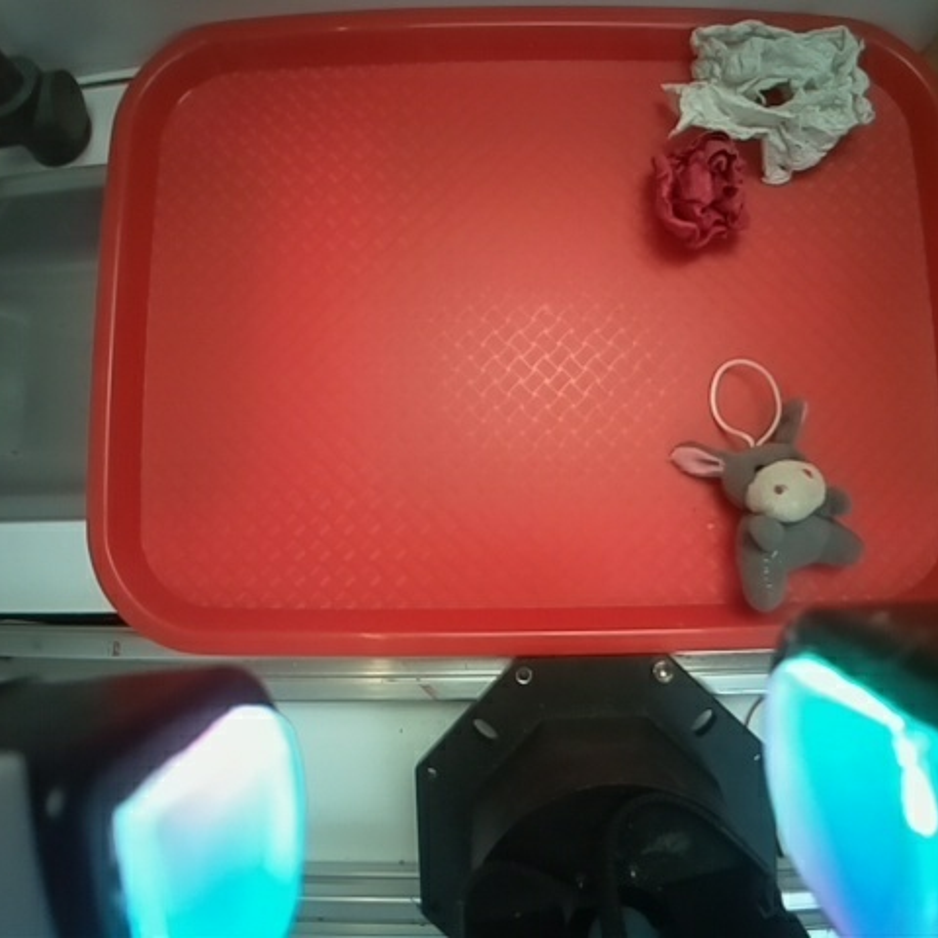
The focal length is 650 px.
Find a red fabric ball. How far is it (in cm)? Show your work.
Location: (702, 196)
Edges: (698, 135), (698, 249)
Size in the image = 249 - 135 = 114 px
Real size ≈ 4.6 cm
Distance = focal length · real size / size in the image = 650 · 4.6 / 114 = 26.2 cm
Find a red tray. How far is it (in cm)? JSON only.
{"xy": [434, 352], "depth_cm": 29.5}
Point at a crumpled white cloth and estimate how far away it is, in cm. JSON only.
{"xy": [776, 88], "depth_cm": 28.5}
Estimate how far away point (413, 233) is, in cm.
29.8
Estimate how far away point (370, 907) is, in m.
0.280
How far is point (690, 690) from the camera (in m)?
0.269
